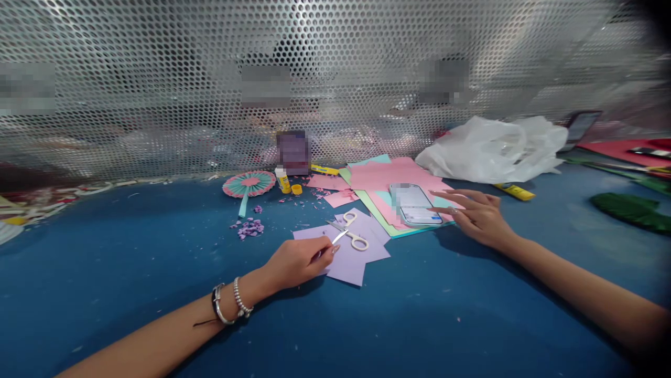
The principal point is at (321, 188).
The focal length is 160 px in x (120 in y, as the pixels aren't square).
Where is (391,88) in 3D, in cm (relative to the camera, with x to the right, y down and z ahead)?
(48.1, -91.1, 112.9)

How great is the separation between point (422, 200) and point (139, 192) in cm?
75.6

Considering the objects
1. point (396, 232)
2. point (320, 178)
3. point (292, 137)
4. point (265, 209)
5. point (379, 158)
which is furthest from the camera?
point (379, 158)

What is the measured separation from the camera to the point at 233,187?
44.3 cm

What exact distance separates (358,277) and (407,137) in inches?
26.93

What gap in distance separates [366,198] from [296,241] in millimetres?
228

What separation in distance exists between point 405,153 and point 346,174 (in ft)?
0.834

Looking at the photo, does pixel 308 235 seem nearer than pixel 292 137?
Yes

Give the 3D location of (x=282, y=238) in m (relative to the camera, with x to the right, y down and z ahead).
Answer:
(-0.076, 0.128, 0.317)

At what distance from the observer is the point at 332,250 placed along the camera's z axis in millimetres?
235

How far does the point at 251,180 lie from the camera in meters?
0.466

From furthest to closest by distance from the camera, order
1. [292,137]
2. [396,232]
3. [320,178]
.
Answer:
1. [320,178]
2. [292,137]
3. [396,232]

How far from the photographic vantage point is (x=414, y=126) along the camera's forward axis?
781mm

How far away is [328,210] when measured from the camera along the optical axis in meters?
0.376

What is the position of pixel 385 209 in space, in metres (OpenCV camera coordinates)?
(0.141, 0.061, 0.365)

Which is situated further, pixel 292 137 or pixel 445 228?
pixel 292 137

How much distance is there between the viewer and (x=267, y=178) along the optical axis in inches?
18.80

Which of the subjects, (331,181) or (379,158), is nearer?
(331,181)

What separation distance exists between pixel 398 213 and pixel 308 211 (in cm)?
19.4

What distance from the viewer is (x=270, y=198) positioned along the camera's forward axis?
1.382 ft

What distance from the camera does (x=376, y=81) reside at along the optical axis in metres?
1.105

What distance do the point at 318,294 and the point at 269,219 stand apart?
200mm

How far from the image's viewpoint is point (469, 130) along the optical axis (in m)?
0.401
